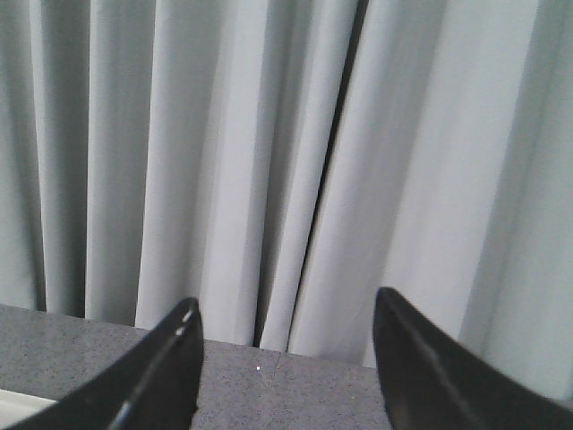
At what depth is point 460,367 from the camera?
0.076 m

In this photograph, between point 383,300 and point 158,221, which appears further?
point 158,221

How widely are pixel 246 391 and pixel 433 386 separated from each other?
1.773 ft

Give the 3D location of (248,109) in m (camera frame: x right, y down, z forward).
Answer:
(-0.047, -0.127, 0.590)

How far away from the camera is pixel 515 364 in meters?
0.668

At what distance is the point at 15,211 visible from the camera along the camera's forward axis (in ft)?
2.233

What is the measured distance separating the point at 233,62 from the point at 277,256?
279 mm

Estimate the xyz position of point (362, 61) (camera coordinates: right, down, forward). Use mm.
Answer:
(102, -187, 577)

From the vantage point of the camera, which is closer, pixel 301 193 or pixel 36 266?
pixel 301 193

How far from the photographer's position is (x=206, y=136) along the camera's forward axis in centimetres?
65.1

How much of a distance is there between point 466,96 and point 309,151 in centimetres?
21.9

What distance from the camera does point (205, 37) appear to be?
24.22 inches

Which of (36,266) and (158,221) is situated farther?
(36,266)

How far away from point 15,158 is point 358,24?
0.538 meters

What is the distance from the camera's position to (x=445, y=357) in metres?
0.079

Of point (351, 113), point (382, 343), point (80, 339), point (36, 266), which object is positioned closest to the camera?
point (382, 343)

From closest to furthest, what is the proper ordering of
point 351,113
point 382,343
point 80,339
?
point 382,343 → point 351,113 → point 80,339

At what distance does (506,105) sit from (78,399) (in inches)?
23.80

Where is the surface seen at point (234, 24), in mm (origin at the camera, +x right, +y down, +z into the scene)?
(-67, -242, 597)

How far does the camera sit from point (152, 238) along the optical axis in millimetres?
658

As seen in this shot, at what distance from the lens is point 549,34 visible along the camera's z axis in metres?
0.558

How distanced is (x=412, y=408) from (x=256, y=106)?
0.527 m

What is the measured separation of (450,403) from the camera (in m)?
0.066
